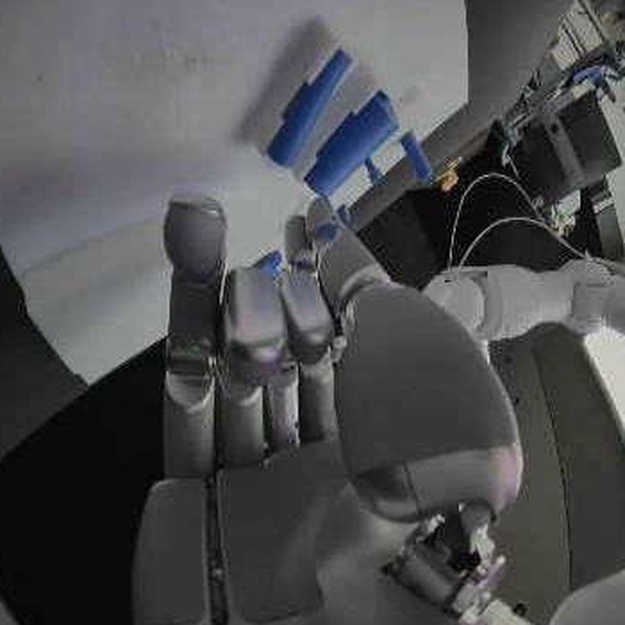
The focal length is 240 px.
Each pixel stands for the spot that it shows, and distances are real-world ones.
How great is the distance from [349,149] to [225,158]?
6.6 cm

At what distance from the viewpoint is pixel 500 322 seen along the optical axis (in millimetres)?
344

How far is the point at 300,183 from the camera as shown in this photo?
0.18m

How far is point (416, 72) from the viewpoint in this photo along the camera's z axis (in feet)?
0.40

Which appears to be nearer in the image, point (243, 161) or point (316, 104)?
point (316, 104)

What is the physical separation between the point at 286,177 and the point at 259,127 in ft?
0.19

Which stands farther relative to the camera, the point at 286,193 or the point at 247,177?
the point at 286,193

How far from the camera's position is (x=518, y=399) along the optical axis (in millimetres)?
2019

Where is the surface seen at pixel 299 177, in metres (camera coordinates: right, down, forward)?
(-0.011, -0.083, 0.173)

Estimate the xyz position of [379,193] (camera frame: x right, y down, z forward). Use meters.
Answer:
(0.135, -0.195, 0.453)

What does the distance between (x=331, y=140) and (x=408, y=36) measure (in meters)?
0.07

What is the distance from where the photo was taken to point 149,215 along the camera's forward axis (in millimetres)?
106

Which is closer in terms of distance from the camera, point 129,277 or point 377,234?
point 129,277

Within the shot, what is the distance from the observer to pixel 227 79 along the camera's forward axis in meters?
0.07

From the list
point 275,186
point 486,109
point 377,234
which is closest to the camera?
point 275,186

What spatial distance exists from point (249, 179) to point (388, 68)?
0.10 meters

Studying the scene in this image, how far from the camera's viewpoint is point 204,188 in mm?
119

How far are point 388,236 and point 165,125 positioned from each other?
238.4cm

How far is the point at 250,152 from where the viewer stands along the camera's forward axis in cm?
11.9

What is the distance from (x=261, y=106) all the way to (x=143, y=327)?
0.21 m

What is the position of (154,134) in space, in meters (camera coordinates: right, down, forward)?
(-0.063, -0.053, 0.072)

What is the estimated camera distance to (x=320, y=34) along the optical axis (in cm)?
7.3

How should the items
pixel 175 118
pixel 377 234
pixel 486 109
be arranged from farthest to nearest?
pixel 377 234 → pixel 486 109 → pixel 175 118
